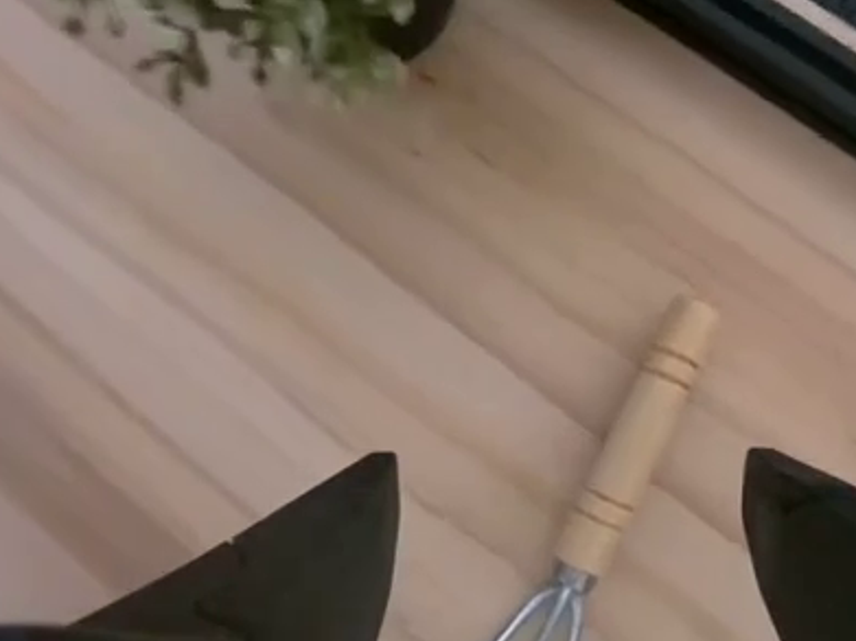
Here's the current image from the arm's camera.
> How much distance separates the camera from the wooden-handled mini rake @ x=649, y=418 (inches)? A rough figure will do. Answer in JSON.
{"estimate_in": 9}
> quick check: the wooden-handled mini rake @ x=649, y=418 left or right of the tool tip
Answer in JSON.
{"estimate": "right"}
